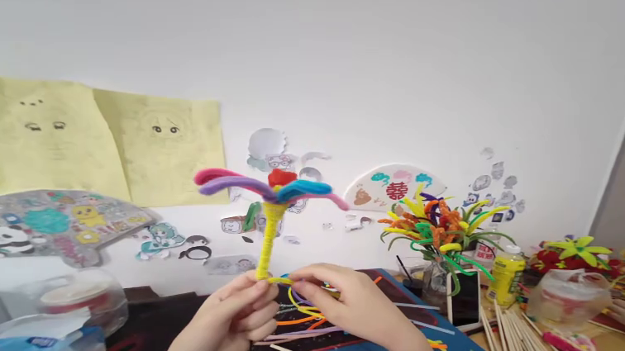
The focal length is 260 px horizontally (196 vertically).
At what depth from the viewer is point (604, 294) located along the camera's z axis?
16.75 inches

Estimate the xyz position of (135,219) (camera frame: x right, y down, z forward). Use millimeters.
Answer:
(-394, 135, 604)

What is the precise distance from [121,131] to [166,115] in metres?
0.096

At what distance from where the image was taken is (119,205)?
59.8 centimetres

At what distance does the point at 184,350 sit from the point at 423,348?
0.630ft

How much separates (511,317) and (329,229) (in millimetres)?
524

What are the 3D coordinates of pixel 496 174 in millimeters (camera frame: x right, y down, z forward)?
(602, -3, 832)

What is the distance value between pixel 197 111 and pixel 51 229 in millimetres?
455

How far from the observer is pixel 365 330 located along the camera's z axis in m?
0.187

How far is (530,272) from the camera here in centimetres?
72.4

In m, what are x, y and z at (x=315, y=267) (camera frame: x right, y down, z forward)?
(0.003, 0.115, 0.229)

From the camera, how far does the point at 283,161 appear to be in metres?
0.664

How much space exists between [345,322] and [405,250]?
1.995ft

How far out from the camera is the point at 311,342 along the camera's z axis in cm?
40.7

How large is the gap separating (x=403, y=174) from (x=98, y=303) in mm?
773

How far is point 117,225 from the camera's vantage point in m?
0.598

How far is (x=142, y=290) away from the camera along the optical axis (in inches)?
24.92

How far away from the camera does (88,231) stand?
0.590 metres
